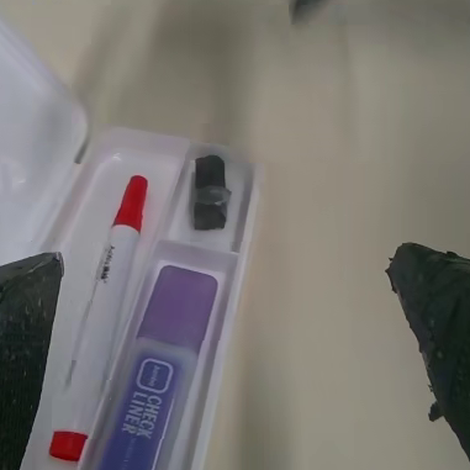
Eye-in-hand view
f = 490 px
the way the purple highlighter near x=138, y=432 has to move sideways to be horizontally centred in the shot: right.
In this shot, the vertical image direction of the purple highlighter near x=138, y=432 with respect to the cap near x=180, y=305 is down.
